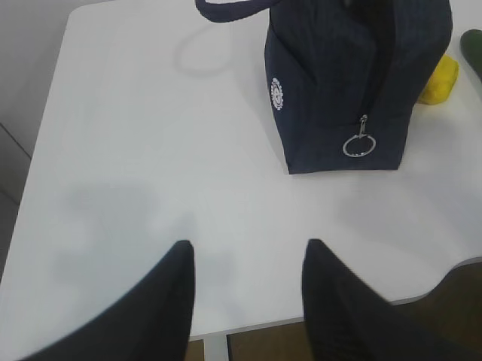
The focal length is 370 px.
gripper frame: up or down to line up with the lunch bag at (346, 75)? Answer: up
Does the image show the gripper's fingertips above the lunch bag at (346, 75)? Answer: no
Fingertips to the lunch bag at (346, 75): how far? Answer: 9.0 in
